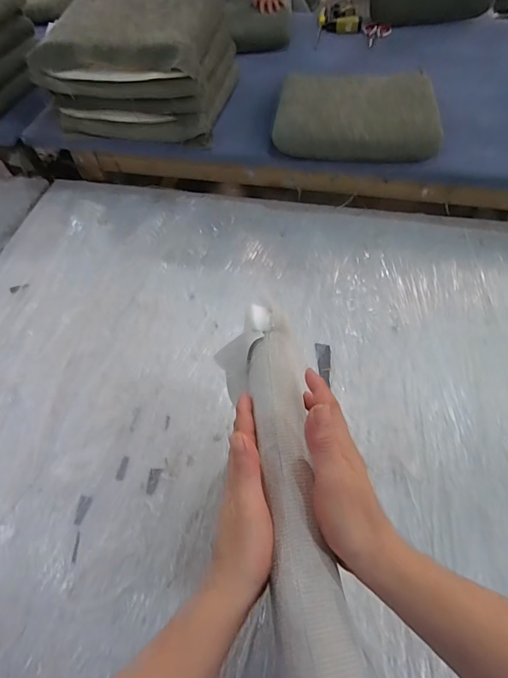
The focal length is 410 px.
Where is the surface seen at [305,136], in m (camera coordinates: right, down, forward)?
(0.137, -0.535, 1.096)

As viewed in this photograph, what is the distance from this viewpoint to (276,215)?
1186 millimetres

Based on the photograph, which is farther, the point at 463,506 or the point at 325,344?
the point at 325,344

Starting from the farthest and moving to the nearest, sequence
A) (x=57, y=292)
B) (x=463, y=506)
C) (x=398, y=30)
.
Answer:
1. (x=398, y=30)
2. (x=57, y=292)
3. (x=463, y=506)

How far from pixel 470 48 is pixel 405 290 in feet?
3.253

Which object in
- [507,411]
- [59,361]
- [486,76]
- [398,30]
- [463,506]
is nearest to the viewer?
[463,506]

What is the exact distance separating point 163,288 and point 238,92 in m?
0.699

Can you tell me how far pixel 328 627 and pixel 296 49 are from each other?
1.680 metres

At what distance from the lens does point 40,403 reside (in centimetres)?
89.3

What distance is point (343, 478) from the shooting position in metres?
0.326

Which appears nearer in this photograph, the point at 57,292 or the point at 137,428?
the point at 137,428

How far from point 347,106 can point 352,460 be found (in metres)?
1.103

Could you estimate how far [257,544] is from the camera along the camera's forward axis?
329 millimetres

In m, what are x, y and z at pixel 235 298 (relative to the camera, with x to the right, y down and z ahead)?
(-0.046, -0.101, 1.044)

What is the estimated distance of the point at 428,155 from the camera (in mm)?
1078

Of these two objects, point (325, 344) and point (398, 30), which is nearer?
point (325, 344)

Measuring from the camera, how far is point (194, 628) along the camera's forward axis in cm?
30.8

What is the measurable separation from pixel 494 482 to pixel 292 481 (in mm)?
596

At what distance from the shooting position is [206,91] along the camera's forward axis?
1085 mm

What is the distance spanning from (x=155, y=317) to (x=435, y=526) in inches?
29.07

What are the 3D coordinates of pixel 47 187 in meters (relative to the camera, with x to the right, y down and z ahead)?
(-0.658, -0.483, 1.320)

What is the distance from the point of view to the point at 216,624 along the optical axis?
0.311 m

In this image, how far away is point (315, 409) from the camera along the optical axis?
341 mm
